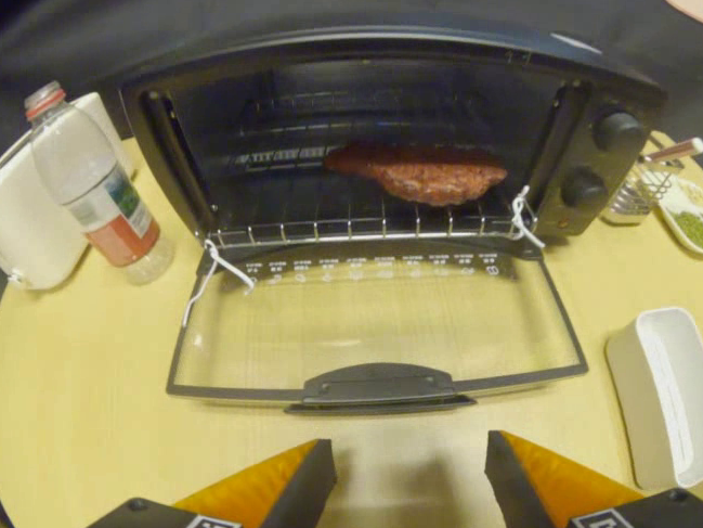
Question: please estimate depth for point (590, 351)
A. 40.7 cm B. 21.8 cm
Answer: B.

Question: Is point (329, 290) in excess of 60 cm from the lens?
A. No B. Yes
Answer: A.

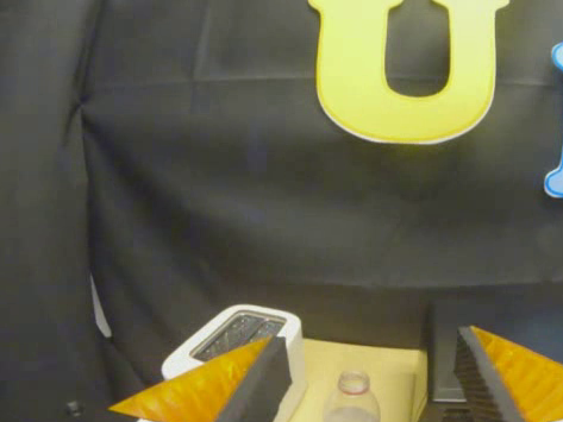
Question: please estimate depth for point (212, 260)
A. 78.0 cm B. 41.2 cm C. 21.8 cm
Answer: A.

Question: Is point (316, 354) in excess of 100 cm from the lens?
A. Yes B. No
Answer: B.

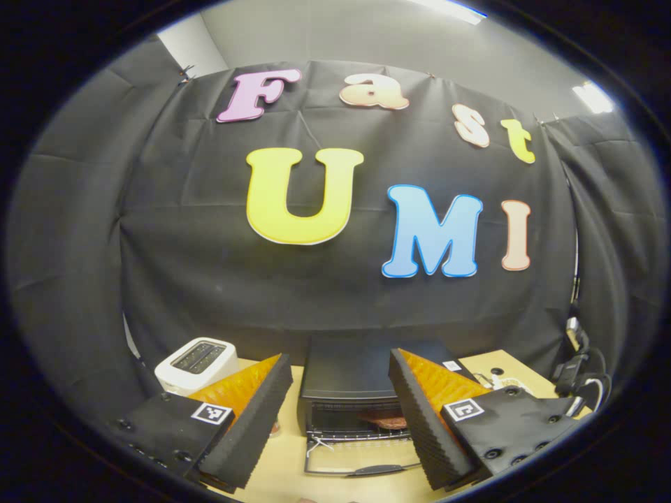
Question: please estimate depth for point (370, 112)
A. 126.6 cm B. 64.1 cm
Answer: B.

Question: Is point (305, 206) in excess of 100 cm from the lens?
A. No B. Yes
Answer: A.

